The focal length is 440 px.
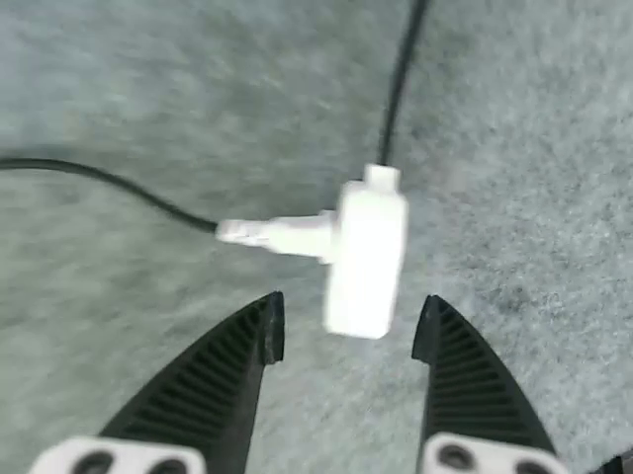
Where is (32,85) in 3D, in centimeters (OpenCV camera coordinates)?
(-10.0, -5.2, 15.1)

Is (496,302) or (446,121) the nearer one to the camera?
(446,121)

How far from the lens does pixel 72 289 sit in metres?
0.173

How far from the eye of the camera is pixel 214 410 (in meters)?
0.086

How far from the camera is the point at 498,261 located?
182mm

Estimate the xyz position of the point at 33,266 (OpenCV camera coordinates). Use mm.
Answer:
(-111, 11, 169)

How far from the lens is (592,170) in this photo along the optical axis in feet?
0.568

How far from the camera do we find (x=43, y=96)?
0.152 metres

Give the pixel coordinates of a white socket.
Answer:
[364, 256]

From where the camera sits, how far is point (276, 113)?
0.159 meters

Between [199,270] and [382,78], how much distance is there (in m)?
0.100

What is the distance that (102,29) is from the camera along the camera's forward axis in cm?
14.8

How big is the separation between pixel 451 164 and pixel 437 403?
10.5 centimetres

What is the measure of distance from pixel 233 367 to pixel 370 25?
0.122 meters

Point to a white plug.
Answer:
(282,235)

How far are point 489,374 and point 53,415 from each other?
0.181 metres

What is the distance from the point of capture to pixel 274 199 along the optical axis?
0.169 meters

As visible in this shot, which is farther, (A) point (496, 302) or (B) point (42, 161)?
(A) point (496, 302)

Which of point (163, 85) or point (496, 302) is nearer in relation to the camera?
point (163, 85)
